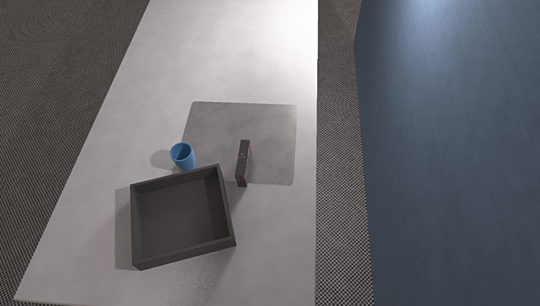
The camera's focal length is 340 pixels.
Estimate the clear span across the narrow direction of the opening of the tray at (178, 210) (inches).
7 inches.
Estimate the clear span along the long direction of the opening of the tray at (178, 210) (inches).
8 inches.
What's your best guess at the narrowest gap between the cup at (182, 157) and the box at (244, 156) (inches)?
5 inches.
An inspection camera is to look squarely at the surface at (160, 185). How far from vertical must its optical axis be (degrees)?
88°.
